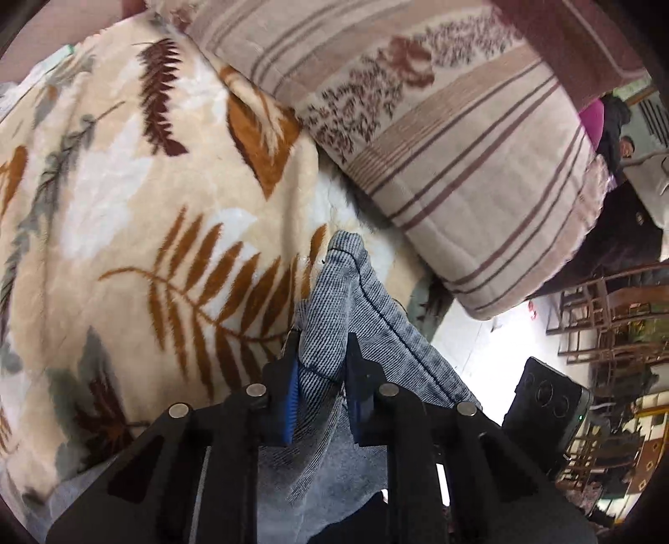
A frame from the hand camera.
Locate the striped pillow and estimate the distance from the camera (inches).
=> [460, 138], 6.7 inches
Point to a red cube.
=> Red cube not found.
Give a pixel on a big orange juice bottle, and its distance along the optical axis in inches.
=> No big orange juice bottle in view.
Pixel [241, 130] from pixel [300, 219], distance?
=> 4.1 inches.
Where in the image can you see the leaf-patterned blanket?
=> [126, 209]
